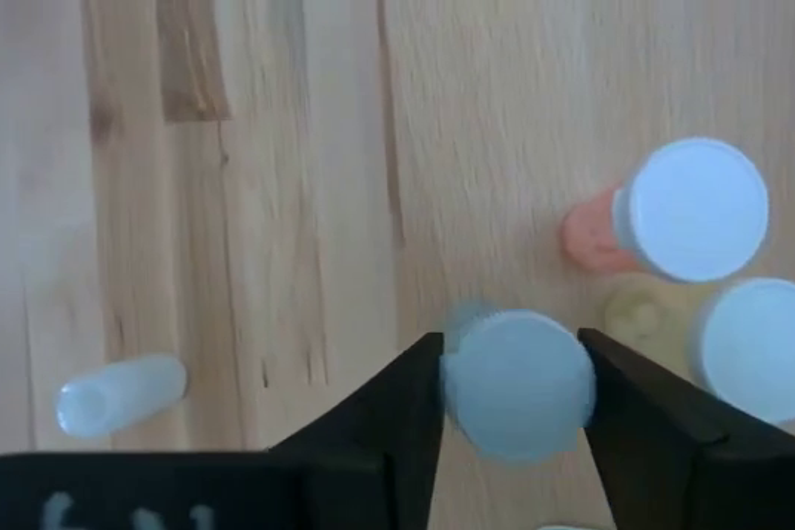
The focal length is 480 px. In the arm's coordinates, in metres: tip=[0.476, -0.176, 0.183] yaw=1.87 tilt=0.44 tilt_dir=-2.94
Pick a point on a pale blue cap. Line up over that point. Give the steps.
Pale blue cap: at (518, 385)
Going straight down, the gripper lands at: (509, 352)
Error right in the image ≈ -0.001 m
Error up in the image ≈ -0.004 m
Image right, in the arm's axes = (cos(yaw), sin(yaw)) = (cos(1.87), sin(1.87)) = (-0.295, 0.956)
Image up, in the arm's axes = (-sin(yaw), cos(yaw)) = (-0.956, -0.295)
Move = error right × image right + error up × image up = -0.001 × (-0.295, 0.956) + (-0.004) × (-0.956, -0.295) = (0.004, 0.000) m
Goal = tip + move = (0.476, -0.176) + (0.004, 0.000) = (0.480, -0.176) m
Distance to move = √(0.004² + 0.000²) = 0.004 m
Lined up before moving (within 0.02 m)? 0.004 < 0.02, so yes
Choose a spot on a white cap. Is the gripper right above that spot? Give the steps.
White cap: at (767, 351)
Going straight down, the gripper lands at: (509, 352)
Error right in the image ≈ 0.046 m
Error up in the image ≈ 0.002 m
Image right, in the arm's axes = (cos(yaw), sin(yaw)) = (cos(1.87), sin(1.87)) = (-0.295, 0.956)
Image up, in the arm's axes = (-sin(yaw), cos(yaw)) = (-0.956, -0.295)
Move = error right × image right + error up × image up = 0.046 × (-0.295, 0.956) + 0.002 × (-0.956, -0.295) = (-0.015, 0.043) m
Goal = tip + move = (0.476, -0.176) + (-0.015, 0.043) = (0.461, -0.133) m
Distance to move = √((-0.015)² + 0.043²) = 0.046 m
Lined up (within 0.02 m)? 0.046 ≥ 0.02, so no
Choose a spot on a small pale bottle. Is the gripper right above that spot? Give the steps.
Small pale bottle: at (122, 395)
Going straight down, the gripper lands at: (509, 352)
Error right in the image ≈ -0.169 m
Error up in the image ≈ -0.034 m
Image right, in the arm's axes = (cos(yaw), sin(yaw)) = (cos(1.87), sin(1.87)) = (-0.295, 0.956)
Image up, in the arm's axes = (-sin(yaw), cos(yaw)) = (-0.956, -0.295)
Move = error right × image right + error up × image up = -0.169 × (-0.295, 0.956) + (-0.034) × (-0.956, -0.295) = (0.082, -0.152) m
Goal = tip + move = (0.476, -0.176) + (0.082, -0.152) = (0.558, -0.328) m
Distance to move = √(0.082² + (-0.152)²) = 0.173 m
Lined up (within 0.02 m)? 0.173 ≥ 0.02, so no
